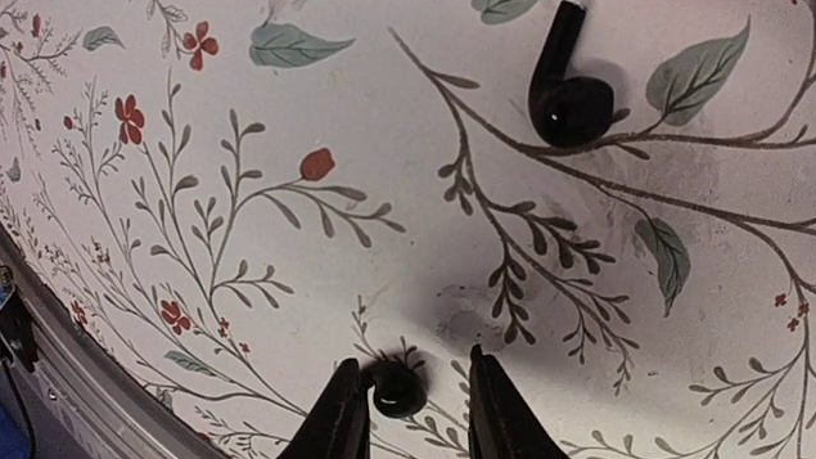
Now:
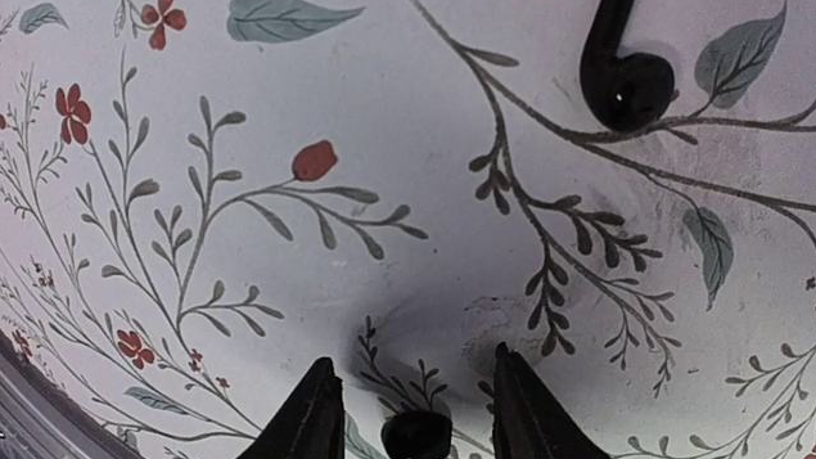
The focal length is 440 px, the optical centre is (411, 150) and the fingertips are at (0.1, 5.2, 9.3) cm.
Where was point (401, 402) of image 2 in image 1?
[387, 372]
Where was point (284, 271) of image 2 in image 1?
[294, 254]
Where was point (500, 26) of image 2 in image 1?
[464, 53]
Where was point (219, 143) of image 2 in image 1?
[244, 147]
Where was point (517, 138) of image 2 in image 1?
[478, 149]
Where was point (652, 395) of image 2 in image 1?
[612, 392]
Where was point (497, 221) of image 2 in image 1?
[463, 220]
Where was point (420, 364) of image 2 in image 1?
[402, 340]
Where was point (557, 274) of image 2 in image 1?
[515, 270]
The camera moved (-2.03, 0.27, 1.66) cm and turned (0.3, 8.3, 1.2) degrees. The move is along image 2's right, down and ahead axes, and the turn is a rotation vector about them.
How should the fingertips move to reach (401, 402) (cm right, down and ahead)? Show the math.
In image 1: (387, 372)
Lens distortion: large, but it mostly cancels out here
Corrected for the turn = (387, 372) rotated by (-0.3, -8.3, -1.2) degrees = (327, 380)
Shift in x = 327 - 401 = -74 px
Pixels from centre = 327 - 411 = -84 px
Depth = (focal length * move right - pixels from centre * move ahead) / shift = (440 * (-2.03) - (-84) * 1.66) / (-74) = (-893.2 - (-139.44)) / (-74) = -753.76 / (-74) = 10.2 cm
Right of the camera ~ -0.3 cm
Down from the camera ~ 6.6 cm
From the fingertips = (right, down, depth) - fingertips = (-0.3, 6.6, 10.2) - (0.1, 5.2, 9.3) = (-0.4, 1.4, 0.9) cm
If I closed now, would that point be between the fingertips? maybe
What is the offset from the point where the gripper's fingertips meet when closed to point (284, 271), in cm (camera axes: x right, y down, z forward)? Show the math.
In image 1: (294, 254)
Lens distortion: small
Corrected for the turn = (294, 254) rotated by (-0.3, -8.3, -1.2) degrees = (225, 265)
Shift in x = 225 - 284 = -59 px
Pixels from centre = 225 - 411 = -186 px
Depth = (focal length * move right - pixels from centre * move ahead) / shift = (440 * (-2.03) - (-186) * 1.66) / (-59) = (-893.2 - (-308.76)) / (-59) = -584.44 / (-59) = 9.9 cm
Right of the camera ~ -3.0 cm
Down from the camera ~ 2.9 cm
From the fingertips = (right, down, depth) - fingertips = (-3.0, 2.9, 9.9) - (0.1, 5.2, 9.3) = (-3.1, -2.3, 0.6) cm
If I closed now, would that point be between the fingertips? no
